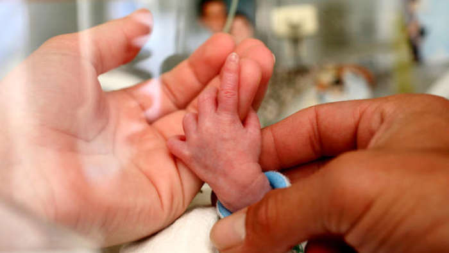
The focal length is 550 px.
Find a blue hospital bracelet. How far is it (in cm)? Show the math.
Location: (273, 183)
Opposite edges: (218, 212), (285, 176)
Apparent size = sqrt((285 - 218)**2 + (212 - 176)**2) = 76 px
Real size ~ 2.9 cm
Depth = focal length * real size / apparent size = 550 * 2.9 / 76 = 21.0 cm
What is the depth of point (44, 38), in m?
0.213
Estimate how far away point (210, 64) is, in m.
0.247
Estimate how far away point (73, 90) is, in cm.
21.1
